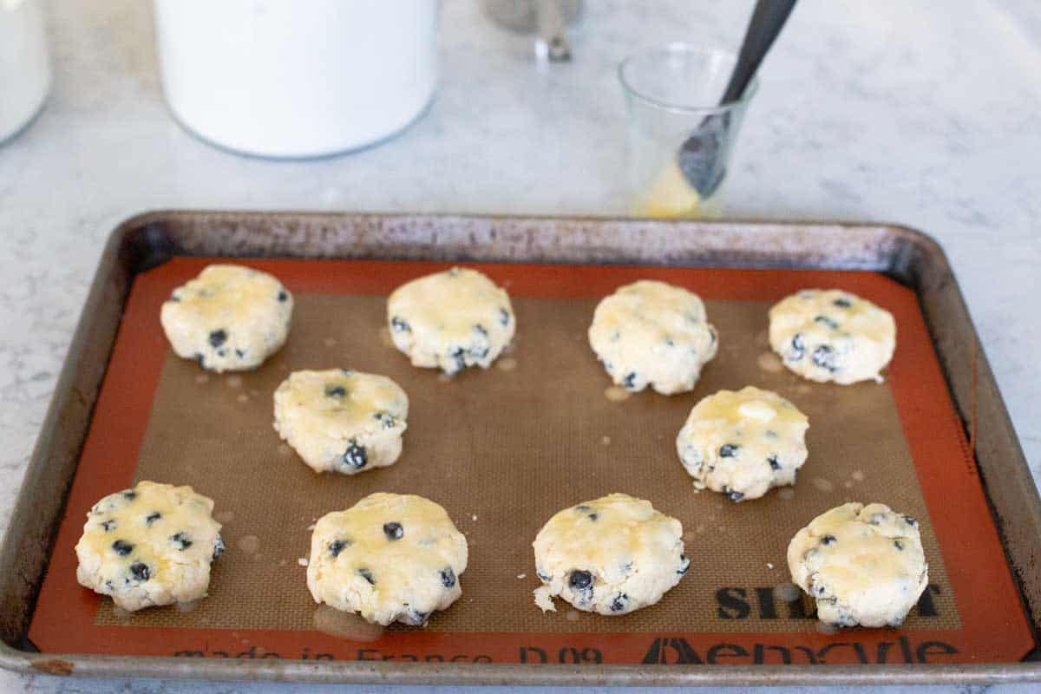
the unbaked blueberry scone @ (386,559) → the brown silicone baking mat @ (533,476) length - 0.091 m
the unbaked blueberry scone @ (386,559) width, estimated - 0.068 m
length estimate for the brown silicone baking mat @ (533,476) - 0.419 m
